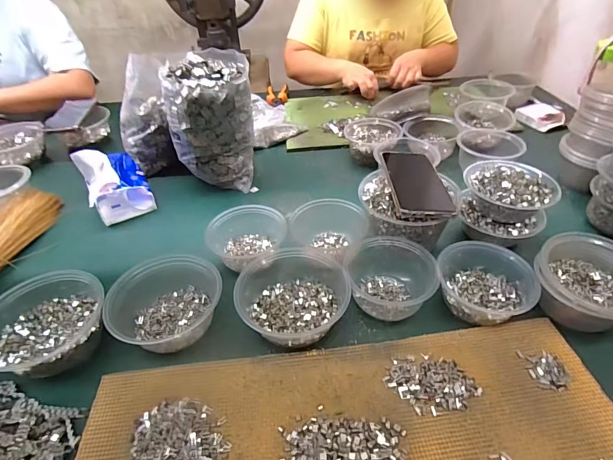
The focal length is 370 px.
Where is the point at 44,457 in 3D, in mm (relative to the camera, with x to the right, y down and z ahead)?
(-247, 214, 343)

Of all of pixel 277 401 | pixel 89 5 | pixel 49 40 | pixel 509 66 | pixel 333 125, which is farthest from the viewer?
pixel 89 5

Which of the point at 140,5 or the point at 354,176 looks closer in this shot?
the point at 354,176

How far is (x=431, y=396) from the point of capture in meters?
0.380

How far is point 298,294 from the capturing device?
47.8 centimetres

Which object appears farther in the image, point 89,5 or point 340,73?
point 89,5

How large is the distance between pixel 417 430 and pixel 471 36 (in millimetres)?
1533

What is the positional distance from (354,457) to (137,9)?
183.3 cm

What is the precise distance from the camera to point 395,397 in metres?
0.385

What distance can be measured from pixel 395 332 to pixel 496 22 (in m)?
1.324

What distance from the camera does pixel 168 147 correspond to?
0.723 meters

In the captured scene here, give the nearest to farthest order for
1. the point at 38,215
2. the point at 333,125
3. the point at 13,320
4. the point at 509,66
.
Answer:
the point at 13,320 < the point at 38,215 < the point at 333,125 < the point at 509,66

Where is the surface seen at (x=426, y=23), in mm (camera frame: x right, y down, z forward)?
(335, -575, 1023)

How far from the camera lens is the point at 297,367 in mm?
415

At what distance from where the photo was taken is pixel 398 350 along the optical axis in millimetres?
427

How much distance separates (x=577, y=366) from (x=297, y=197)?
1.512ft

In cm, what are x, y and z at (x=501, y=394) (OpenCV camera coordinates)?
(20.2, 17.0, 38.3)

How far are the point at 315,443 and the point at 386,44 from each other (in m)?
1.018

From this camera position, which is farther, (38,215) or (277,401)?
(38,215)

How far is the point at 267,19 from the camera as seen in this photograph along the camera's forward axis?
1650 mm

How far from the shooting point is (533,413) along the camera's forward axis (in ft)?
1.205

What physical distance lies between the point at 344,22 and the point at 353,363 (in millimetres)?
938

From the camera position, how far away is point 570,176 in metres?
0.657
